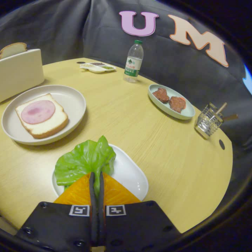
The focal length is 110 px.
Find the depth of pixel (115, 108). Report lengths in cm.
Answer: 31.5
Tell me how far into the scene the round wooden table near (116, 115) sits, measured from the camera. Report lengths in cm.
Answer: 29.3
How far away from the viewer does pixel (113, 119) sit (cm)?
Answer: 27.9
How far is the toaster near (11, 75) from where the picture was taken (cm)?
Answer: 17.2
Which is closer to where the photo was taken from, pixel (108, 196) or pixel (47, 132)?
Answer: pixel (108, 196)
